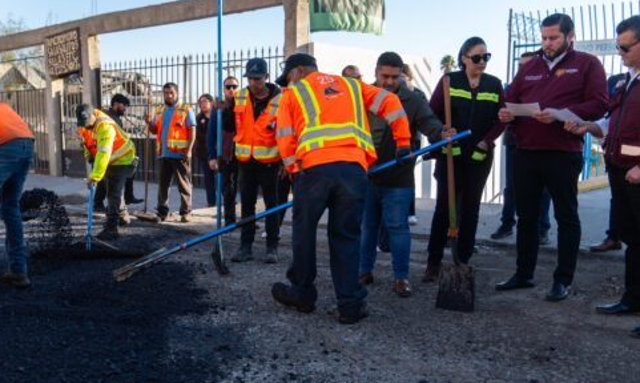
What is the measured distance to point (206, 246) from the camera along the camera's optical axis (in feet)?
20.9

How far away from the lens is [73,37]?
13.2 meters

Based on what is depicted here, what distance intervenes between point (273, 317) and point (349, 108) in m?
1.47

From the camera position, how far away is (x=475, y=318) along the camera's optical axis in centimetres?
405

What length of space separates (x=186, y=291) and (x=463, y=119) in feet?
8.22

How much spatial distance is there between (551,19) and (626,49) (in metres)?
0.61

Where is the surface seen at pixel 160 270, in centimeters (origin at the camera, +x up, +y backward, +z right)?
(-68, -516, -137)

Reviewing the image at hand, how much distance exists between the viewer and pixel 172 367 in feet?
10.3

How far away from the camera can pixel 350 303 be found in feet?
12.8

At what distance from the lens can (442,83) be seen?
15.6 ft

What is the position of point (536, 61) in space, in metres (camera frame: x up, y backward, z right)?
(0.95, -4.48, 1.58)

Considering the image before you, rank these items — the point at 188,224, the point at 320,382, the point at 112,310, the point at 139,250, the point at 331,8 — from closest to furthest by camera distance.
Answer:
the point at 320,382 < the point at 112,310 < the point at 139,250 < the point at 188,224 < the point at 331,8

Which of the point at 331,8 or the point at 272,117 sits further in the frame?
the point at 331,8

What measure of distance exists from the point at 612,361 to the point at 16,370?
10.3 feet

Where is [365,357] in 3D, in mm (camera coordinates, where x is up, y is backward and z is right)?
(-912, -3374, 248)

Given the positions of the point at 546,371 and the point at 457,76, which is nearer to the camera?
the point at 546,371

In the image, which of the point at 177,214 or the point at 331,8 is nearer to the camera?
the point at 177,214

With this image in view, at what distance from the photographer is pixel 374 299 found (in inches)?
176

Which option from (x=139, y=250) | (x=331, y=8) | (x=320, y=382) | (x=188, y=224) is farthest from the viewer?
(x=331, y=8)

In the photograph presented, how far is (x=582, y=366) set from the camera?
328 cm

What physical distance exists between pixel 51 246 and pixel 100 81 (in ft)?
27.0

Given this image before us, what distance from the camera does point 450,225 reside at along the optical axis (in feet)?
15.1

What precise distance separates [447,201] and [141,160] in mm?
9438
